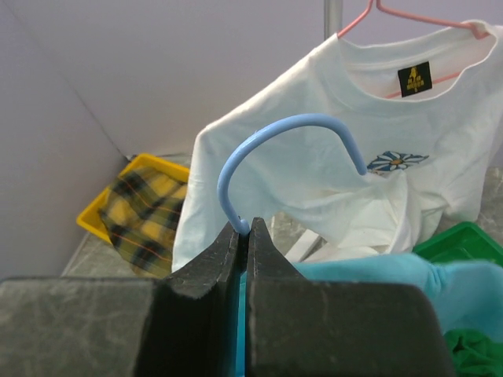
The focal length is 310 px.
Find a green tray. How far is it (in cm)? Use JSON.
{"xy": [465, 243], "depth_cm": 56.2}
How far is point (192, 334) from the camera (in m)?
0.049
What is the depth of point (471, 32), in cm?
32.9
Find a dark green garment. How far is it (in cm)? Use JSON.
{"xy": [477, 356], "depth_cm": 39.4}
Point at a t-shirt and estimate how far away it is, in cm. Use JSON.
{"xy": [428, 143], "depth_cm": 45.9}
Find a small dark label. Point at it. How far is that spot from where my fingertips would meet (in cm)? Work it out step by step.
Where the fingertips would meet: at (246, 225), depth ≈ 14.9 cm
Small dark label: at (414, 78), depth ≈ 35.4 cm
Forward = object depth − fingertip depth = 35.4 − 14.9 = 20.5 cm
Right of the fingertips ≈ 18.7 cm
Down from the fingertips ≈ -14.4 cm
Total distance = √(forward² + right² + down²) = √(20.5² + 18.7² + (-14.4)²) = 31.3 cm
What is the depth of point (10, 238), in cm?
64.7
